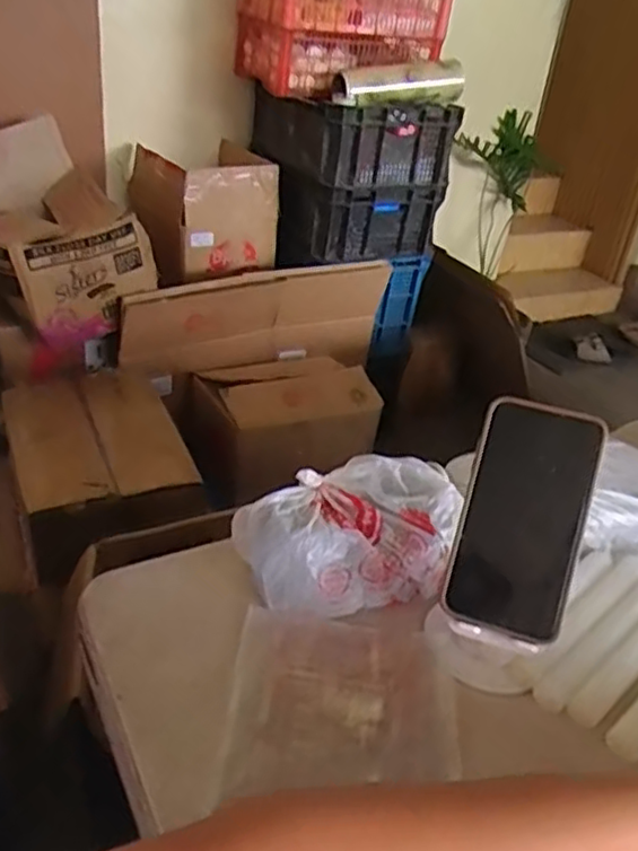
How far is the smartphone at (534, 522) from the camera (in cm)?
48.6
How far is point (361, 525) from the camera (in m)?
0.539
